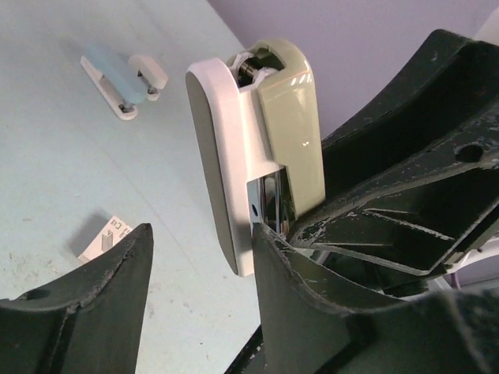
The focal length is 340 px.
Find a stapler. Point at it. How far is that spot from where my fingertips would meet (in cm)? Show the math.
Where the fingertips would meet: pixel (202, 230), depth ≈ 14.9 cm
Stapler: pixel (253, 98), depth ≈ 11.0 cm
Forward = object depth - fingertip depth = 11.0 - 14.9 = -3.9 cm
Right of the fingertips ≈ 1.7 cm
Down from the fingertips ≈ -4.8 cm
Total distance = sqrt(forward^2 + right^2 + down^2) = sqrt((-3.9)^2 + 1.7^2 + (-4.8)^2) = 6.4 cm
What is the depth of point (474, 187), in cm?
14.6
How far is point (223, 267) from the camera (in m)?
0.42
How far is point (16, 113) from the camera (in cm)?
36.3
